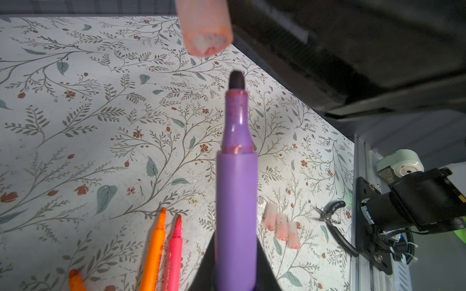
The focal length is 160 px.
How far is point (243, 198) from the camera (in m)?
0.054
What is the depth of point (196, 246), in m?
0.206
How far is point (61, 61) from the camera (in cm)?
27.3
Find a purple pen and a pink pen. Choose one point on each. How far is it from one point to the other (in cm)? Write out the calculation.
Purple pen: pixel (237, 157), depth ≈ 5.3 cm
Pink pen: pixel (173, 256), depth ≈ 18.1 cm
Offset in the image plane ≈ 13.0 cm
Depth offset = 18.1 − 5.3 = 12.8 cm
Distance = √(offset in the image plane² + depth offset²) = √(13.0² + 12.8²) = 18.2 cm
